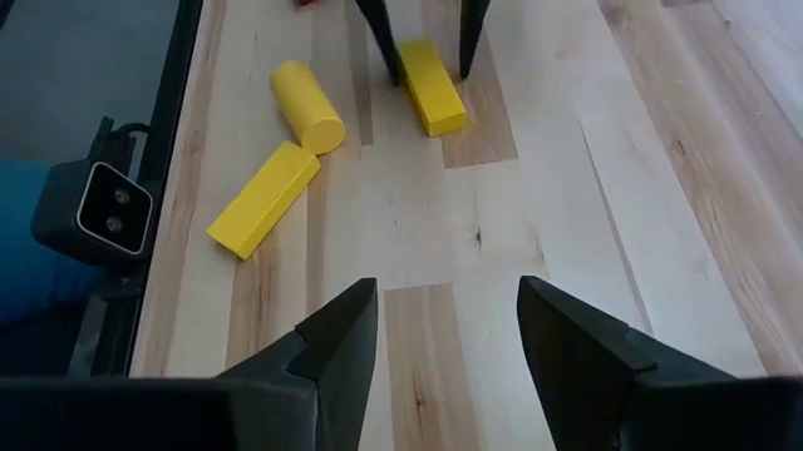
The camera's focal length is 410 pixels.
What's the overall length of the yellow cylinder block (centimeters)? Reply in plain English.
I'd say 6.6 centimetres.
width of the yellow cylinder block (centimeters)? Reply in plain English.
2.8 centimetres
